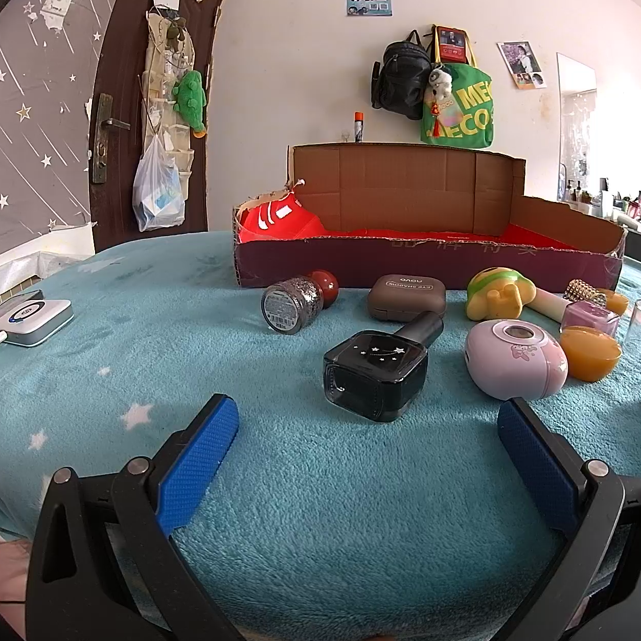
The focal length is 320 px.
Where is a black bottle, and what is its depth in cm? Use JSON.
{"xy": [375, 371], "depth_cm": 10.9}
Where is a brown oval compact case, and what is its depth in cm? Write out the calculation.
Position in the image: (395, 298)
Edges: (367, 298), (445, 298)
Size in pixels = 445 - 367 = 78 px
Physical size ≈ 4.7 cm
Distance from the camera = focal length · physical size / size in pixels = 320 · 4.7 / 78 = 19.3 cm
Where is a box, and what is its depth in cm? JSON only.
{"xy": [447, 214], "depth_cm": 46.4}
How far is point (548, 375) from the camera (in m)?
0.108
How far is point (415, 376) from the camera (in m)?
0.115
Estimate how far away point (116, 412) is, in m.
0.097
